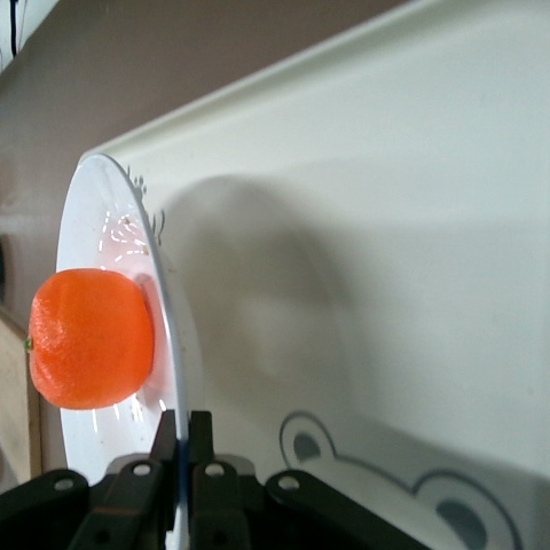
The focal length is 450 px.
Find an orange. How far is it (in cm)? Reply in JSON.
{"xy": [91, 327], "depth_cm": 19.9}
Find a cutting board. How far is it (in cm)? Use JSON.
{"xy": [14, 415], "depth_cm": 66.6}
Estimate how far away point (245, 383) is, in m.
0.229
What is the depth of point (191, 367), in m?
0.151
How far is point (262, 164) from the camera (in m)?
0.211
